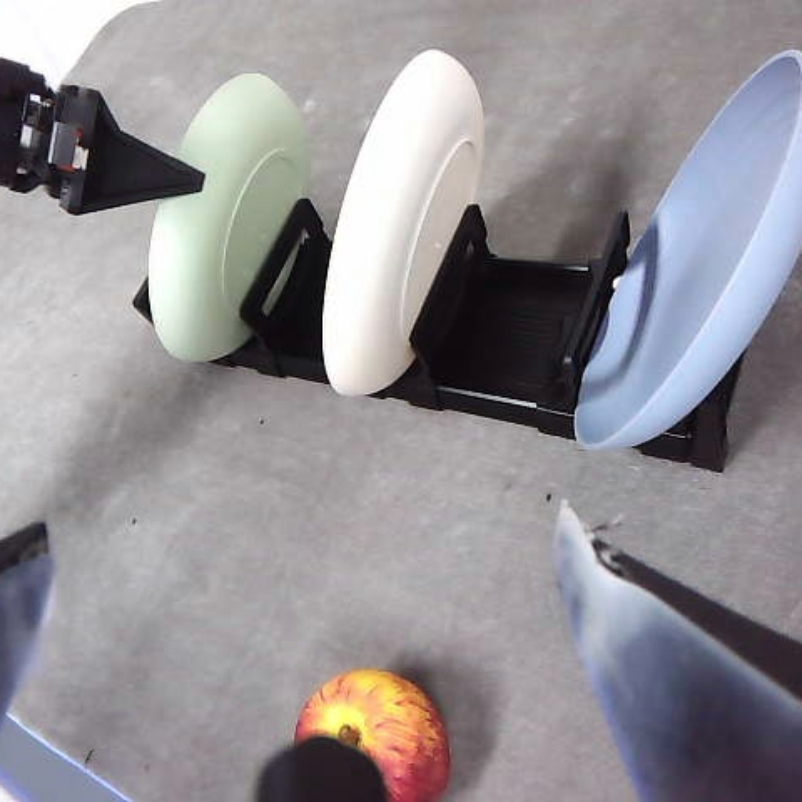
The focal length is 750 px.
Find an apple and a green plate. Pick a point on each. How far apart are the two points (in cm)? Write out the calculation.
Apple: at (370, 709), depth ≈ 35.7 cm
Green plate: at (248, 141), depth ≈ 45.5 cm
Difference across the image ≈ 30.9 cm
Depth difference = 45.5 − 35.7 = 9.8 cm
Distance = √(difference across the image² + depth difference²) = √(30.9² + 9.8²) = 32.4 cm
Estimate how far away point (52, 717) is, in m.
0.51
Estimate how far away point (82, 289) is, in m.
0.74
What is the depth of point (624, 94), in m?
0.57
